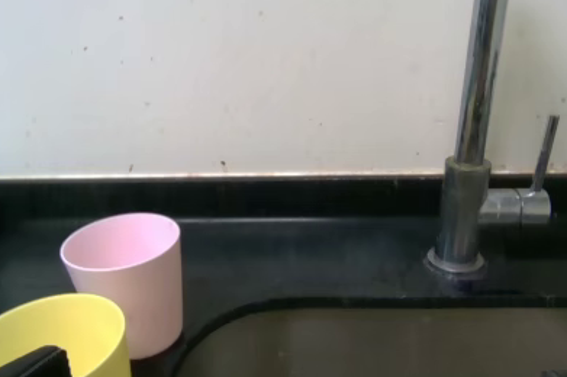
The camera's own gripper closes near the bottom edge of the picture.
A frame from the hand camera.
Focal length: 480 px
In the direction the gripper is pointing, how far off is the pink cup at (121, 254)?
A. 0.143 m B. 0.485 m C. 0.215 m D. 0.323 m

C. 0.215 m

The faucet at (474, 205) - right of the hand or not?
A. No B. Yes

B. Yes

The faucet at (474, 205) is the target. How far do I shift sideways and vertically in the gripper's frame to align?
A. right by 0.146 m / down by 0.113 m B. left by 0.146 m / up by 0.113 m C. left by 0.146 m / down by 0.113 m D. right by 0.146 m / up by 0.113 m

A. right by 0.146 m / down by 0.113 m

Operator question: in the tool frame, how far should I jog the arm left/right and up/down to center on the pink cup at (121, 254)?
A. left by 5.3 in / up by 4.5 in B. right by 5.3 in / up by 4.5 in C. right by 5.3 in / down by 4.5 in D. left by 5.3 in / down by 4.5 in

D. left by 5.3 in / down by 4.5 in

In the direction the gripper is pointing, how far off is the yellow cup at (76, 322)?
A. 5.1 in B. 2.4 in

A. 5.1 in

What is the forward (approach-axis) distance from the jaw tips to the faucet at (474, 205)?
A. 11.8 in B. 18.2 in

A. 11.8 in

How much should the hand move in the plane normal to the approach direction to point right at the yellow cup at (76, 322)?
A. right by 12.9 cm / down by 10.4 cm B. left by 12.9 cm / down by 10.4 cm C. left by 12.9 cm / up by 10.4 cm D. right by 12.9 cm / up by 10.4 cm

B. left by 12.9 cm / down by 10.4 cm

